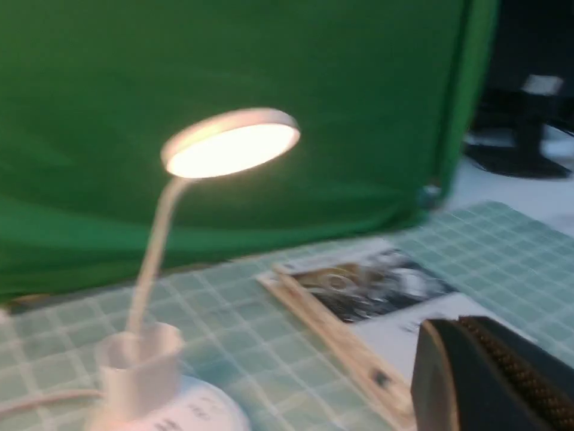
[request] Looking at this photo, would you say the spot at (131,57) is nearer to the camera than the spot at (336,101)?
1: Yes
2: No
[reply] 1
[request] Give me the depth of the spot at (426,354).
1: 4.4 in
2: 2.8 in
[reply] 1
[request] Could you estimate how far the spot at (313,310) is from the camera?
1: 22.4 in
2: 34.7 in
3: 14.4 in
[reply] 1
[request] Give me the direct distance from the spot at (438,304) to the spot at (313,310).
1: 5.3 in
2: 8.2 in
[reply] 1
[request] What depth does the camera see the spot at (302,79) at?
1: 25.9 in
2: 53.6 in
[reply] 1
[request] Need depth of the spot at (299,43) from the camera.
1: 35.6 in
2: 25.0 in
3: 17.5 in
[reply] 2
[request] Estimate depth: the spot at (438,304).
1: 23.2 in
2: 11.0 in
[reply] 1
